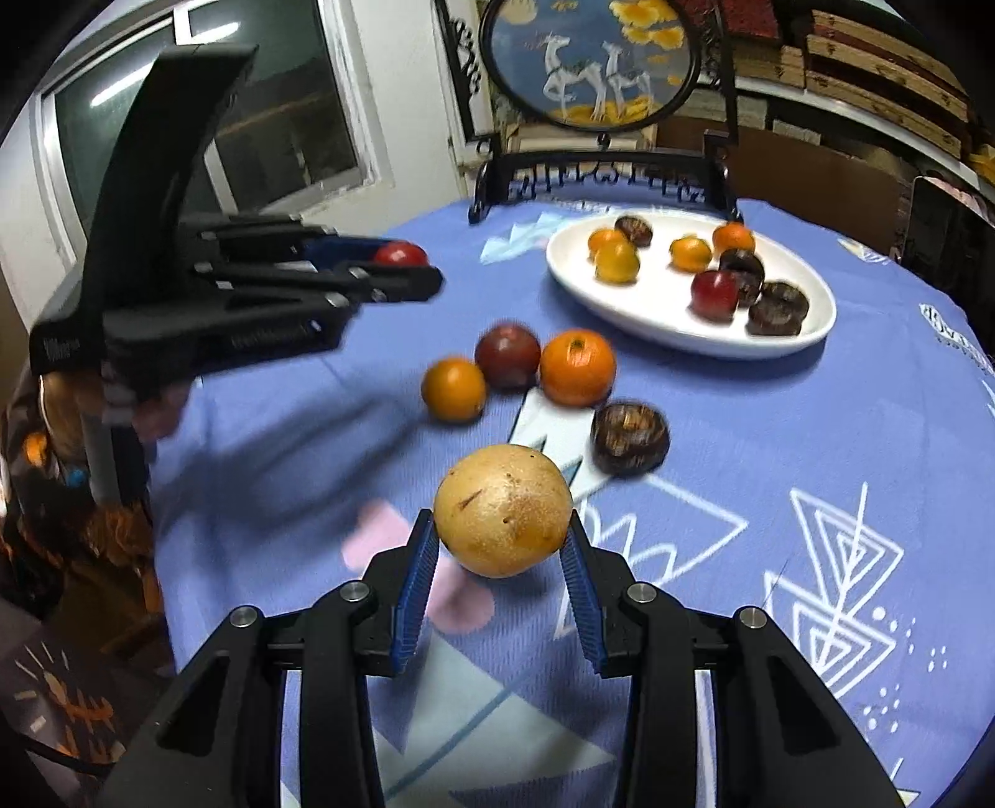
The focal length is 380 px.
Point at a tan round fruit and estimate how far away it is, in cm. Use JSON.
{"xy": [502, 509], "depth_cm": 9.8}
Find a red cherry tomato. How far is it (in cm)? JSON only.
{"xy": [402, 253], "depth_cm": 16.3}
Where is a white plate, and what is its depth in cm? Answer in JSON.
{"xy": [658, 296], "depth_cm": 27.7}
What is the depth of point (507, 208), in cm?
52.6
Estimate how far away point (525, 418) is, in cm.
21.6
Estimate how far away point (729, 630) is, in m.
0.063
